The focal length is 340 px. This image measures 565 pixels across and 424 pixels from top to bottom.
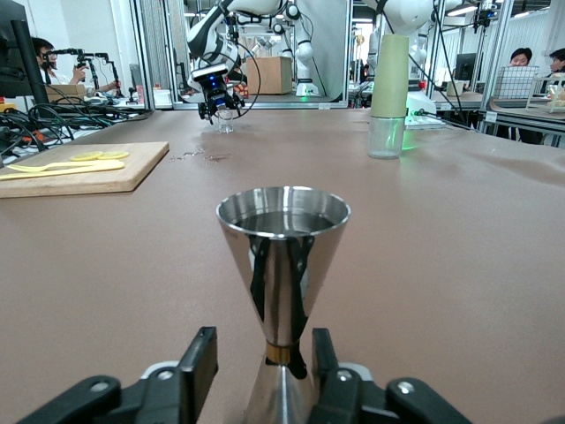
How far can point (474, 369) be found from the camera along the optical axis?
19.6cm

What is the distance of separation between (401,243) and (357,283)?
9.3 centimetres

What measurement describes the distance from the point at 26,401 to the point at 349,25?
8.359ft

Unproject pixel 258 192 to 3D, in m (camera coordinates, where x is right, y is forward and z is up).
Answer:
(-0.011, 0.141, 0.010)

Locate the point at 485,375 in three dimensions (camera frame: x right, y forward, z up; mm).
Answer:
(114, 192, -91)

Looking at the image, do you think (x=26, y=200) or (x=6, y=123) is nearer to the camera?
(x=26, y=200)

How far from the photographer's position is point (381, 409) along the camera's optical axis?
4.12 inches

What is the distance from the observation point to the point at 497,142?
876mm

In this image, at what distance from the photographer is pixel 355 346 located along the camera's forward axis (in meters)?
0.21

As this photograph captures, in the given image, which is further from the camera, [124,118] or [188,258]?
[124,118]

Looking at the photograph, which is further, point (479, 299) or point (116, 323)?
point (479, 299)

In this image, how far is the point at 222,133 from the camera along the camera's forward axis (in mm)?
1040

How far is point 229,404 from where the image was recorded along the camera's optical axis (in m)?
0.18

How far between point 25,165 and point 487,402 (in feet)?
2.45

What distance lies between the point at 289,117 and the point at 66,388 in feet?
4.55

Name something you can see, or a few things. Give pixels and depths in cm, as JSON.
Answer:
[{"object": "jigger", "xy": [282, 256], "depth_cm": 10.4}]

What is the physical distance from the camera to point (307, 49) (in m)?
2.85

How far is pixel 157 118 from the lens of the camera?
1469 mm
